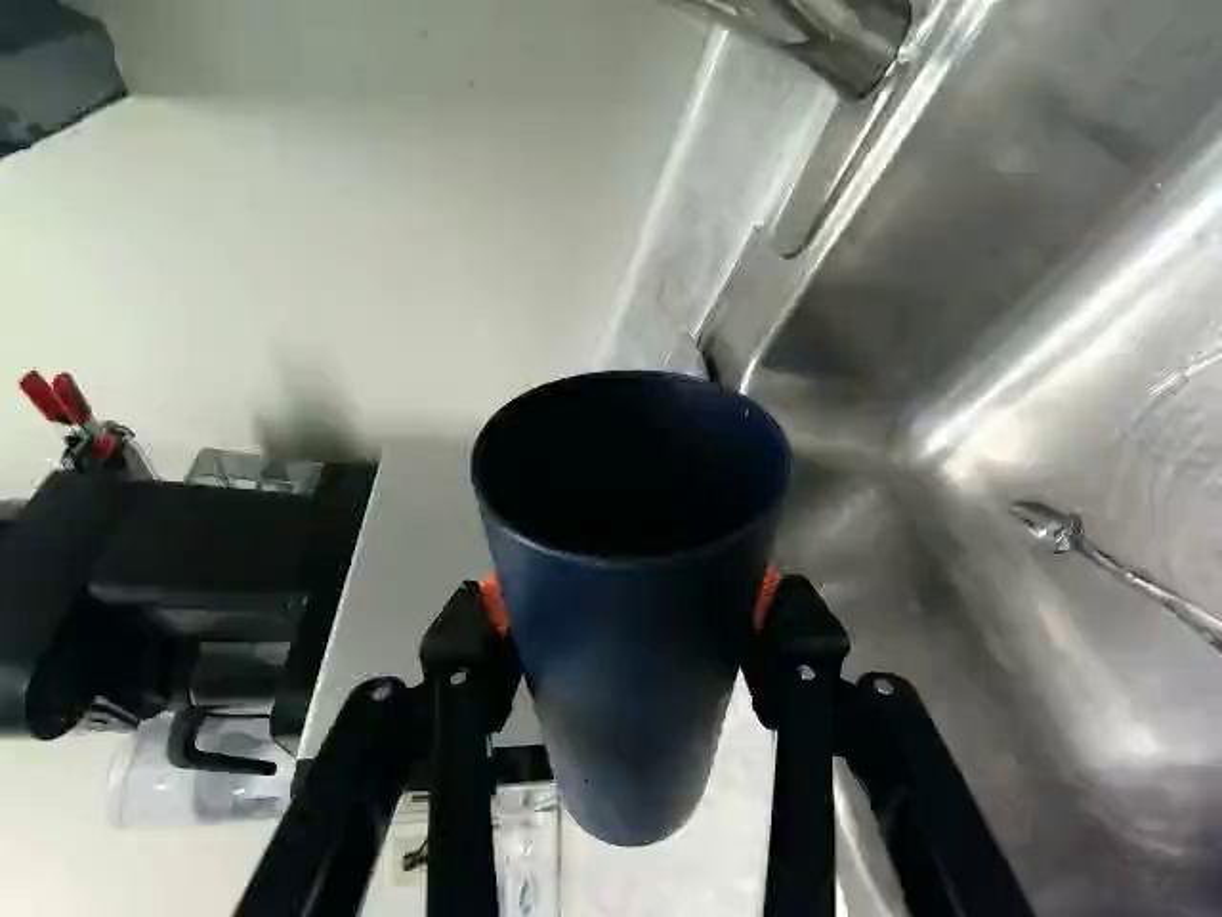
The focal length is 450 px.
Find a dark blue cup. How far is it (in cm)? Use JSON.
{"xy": [631, 488], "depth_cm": 17.1}
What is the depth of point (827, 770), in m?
0.098
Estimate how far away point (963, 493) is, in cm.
39.8
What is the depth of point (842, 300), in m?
0.355
